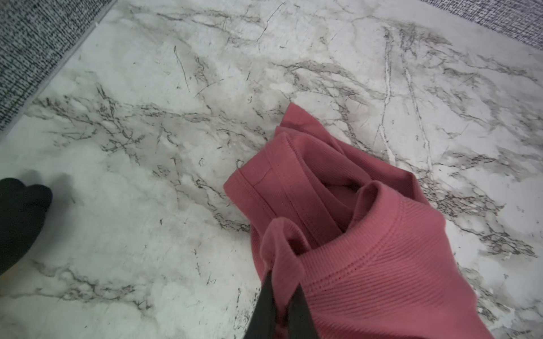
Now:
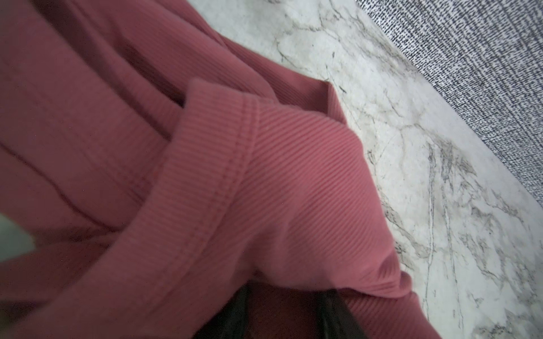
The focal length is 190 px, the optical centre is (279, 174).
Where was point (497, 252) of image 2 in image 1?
[485, 102]
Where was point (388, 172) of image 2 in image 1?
[340, 48]
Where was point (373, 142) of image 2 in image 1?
[325, 32]
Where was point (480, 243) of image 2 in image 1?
[456, 94]
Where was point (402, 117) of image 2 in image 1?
[352, 13]
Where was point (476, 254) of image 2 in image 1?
[450, 101]
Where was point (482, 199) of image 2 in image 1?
[461, 62]
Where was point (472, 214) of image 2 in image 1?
[444, 73]
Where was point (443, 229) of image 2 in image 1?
[404, 83]
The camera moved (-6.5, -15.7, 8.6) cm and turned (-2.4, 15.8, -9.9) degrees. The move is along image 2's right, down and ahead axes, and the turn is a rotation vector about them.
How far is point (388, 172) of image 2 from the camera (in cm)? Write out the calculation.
Same point in image 1: (340, 48)
Lens distortion: small, but non-square pixels can throw off triangulation
Depth ~ 17.9 cm
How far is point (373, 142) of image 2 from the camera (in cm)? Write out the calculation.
Same point in image 1: (325, 32)
Lens distortion: small, but non-square pixels can throw off triangulation
Depth ~ 17.7 cm
